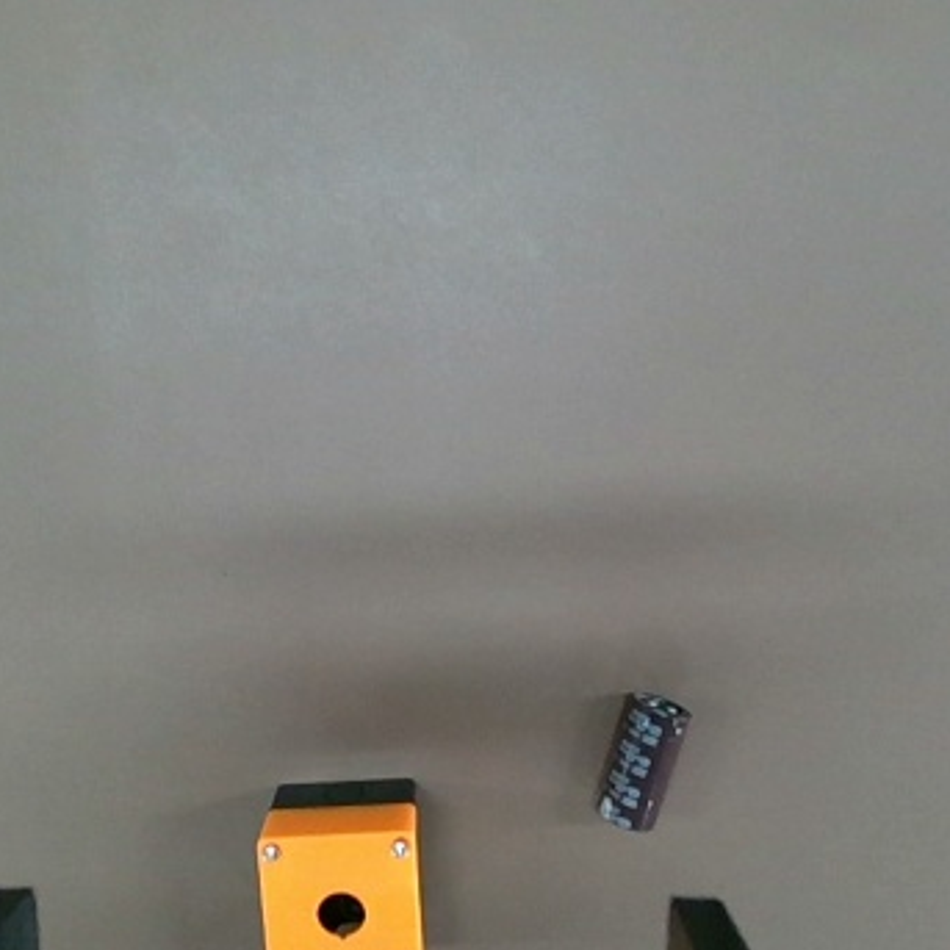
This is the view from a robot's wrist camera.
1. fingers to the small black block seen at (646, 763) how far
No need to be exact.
382 millimeters
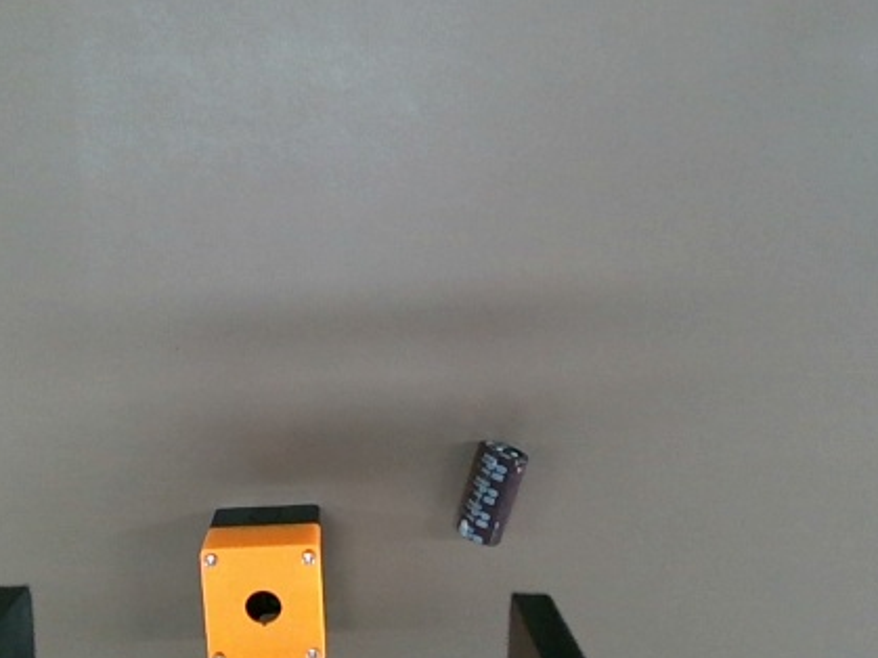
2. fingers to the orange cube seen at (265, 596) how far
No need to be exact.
372 millimeters
